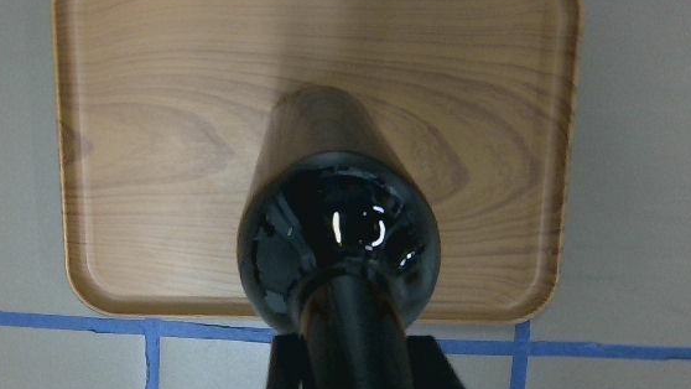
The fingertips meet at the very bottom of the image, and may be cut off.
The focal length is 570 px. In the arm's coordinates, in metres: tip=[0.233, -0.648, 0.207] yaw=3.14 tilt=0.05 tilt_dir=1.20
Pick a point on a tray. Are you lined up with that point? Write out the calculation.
Tray: pixel (181, 48)
Going straight down, the gripper lands at: (336, 206)
Offset right in the image: about -0.093 m
Offset up in the image: about 0.100 m
Image right, in the arm's axes = (cos(yaw), sin(yaw)) = (cos(3.14), sin(3.14)) = (-1.000, 0.002)
Image up, in the arm's axes = (-sin(yaw), cos(yaw)) = (-0.002, -1.000)
Move = offset right * image right + offset up * image up = -0.093 * (-1.000, 0.002) + 0.100 * (-0.002, -1.000) = (0.093, -0.100) m
Target = tip + move = (0.233, -0.648) + (0.093, -0.100) = (0.326, -0.748) m
Distance to move = sqrt(0.093^2 + (-0.100)^2) = 0.137 m
Lined up (within 0.02 m)? 0.137 >= 0.02, so no
